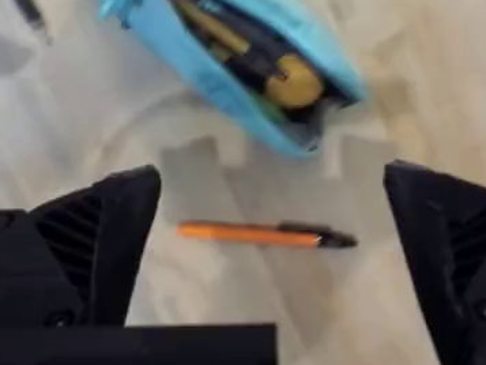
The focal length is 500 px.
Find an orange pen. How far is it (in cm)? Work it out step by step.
Location: (266, 234)
Edges: (176, 228), (354, 237)
Apparent span = √((354 - 176)² + (237 - 228)²) = 178 px
True span ≈ 14.7 cm
Depth = focal length × true span / apparent span = 500 × 14.7 / 178 = 41.3 cm
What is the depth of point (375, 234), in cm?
41.9
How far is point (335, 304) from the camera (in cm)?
42.6
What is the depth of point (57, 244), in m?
0.165
